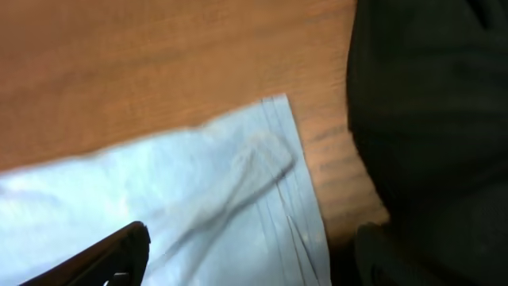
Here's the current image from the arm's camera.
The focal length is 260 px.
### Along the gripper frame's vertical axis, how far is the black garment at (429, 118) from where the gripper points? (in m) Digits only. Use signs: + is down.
-0.025

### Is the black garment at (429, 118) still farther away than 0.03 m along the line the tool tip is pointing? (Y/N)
Y.

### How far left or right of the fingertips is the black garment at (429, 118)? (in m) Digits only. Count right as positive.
0.096

